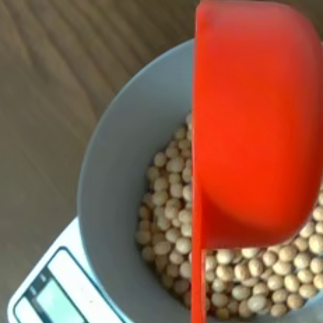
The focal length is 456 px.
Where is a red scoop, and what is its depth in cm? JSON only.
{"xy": [259, 129], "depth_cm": 9.4}
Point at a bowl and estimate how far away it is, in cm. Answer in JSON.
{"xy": [108, 171], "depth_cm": 18.8}
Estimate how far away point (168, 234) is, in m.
0.193
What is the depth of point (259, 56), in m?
0.097
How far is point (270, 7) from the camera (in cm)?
10.8
